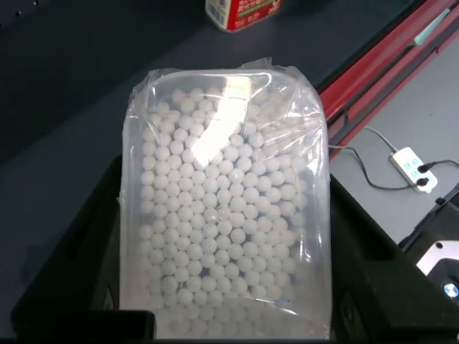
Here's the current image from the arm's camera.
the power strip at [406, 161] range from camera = 123.3 centimeters
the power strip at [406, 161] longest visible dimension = 19.0 centimeters
